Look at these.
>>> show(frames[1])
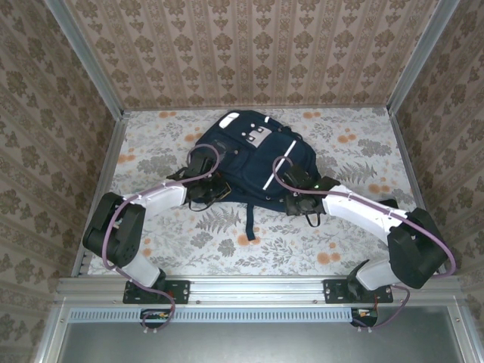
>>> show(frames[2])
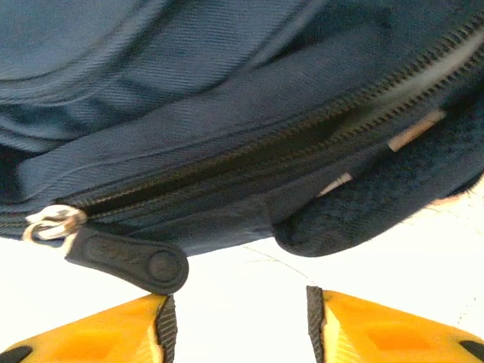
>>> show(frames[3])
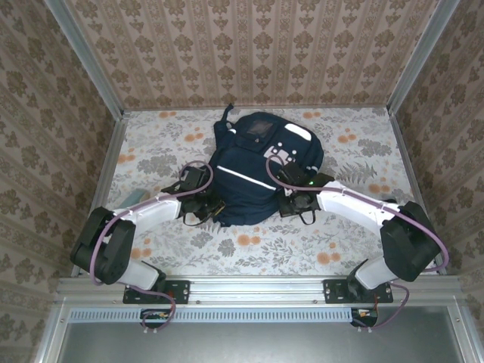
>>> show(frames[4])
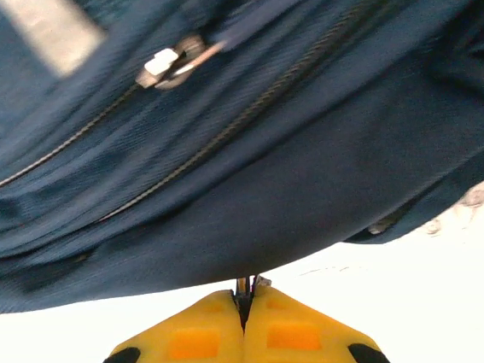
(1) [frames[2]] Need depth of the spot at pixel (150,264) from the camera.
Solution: 85 millimetres.
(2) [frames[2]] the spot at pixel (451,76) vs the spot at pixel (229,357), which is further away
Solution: The more distant is the spot at pixel (229,357).
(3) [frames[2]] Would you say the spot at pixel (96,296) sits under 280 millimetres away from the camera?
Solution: yep
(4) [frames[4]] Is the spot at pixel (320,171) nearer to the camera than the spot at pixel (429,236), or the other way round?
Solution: Looks like the spot at pixel (320,171).
